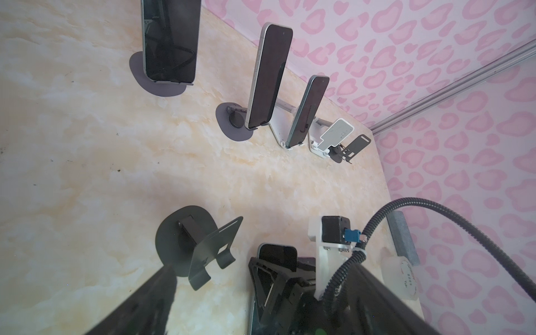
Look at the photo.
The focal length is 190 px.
Tell me the horizontal and vertical moves to align the end effector with the grey round stand located at (159, 88). -> left 169 mm, up 56 mm
